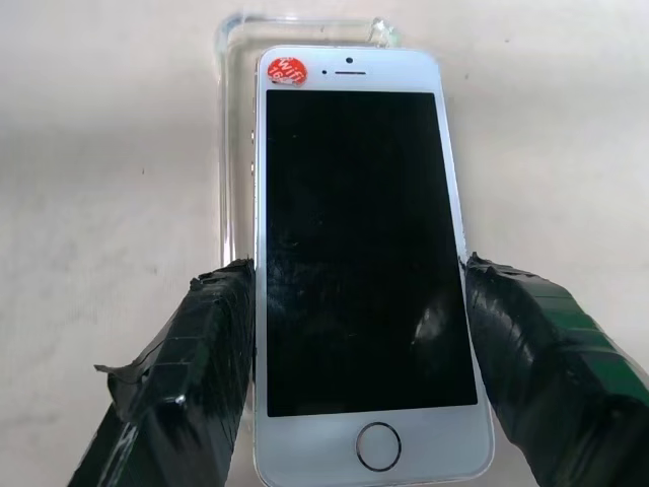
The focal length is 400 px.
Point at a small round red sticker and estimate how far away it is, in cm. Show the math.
Position in the image: (285, 70)
Endpoints: (268, 67), (306, 73)
Apparent size = sqrt((306 - 268)^2 + (73 - 67)^2) = 38 px
Real size ≈ 1.1 cm
Depth = focal length * real size / apparent size = 400 * 1.1 / 38 = 11.6 cm
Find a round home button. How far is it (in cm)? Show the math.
Position in the image: (377, 441)
Endpoints: (356, 446), (401, 446)
Apparent size = 401 - 356 = 45 px
Real size ≈ 1.0 cm
Depth = focal length * real size / apparent size = 400 * 1.0 / 45 = 8.9 cm
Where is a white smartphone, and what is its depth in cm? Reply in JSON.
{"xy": [370, 398], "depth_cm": 9.2}
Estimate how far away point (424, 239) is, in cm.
10.5
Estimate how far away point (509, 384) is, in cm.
7.6
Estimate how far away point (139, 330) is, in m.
0.106
